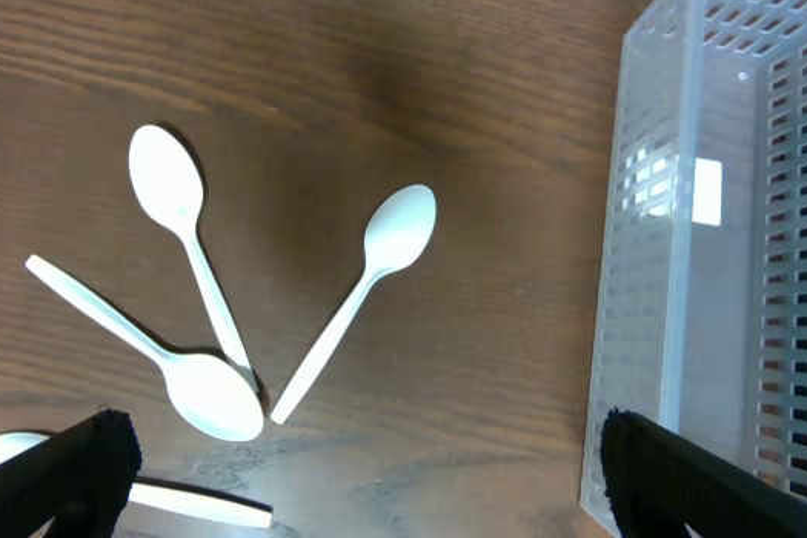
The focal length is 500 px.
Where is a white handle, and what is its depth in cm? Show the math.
Position in the image: (68, 286)
Endpoints: (28, 259), (163, 357)
Size in pixels = √((163 − 28)² + (357 − 259)²) = 167 px
True size ≈ 9.9 cm
Distance from the camera = focal length × true size / size in pixels = 500 × 9.9 / 167 = 29.6 cm
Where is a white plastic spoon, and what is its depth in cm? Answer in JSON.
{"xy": [401, 222], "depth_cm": 31.1}
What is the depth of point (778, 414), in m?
0.296
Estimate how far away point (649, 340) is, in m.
0.249
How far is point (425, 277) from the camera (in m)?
0.311
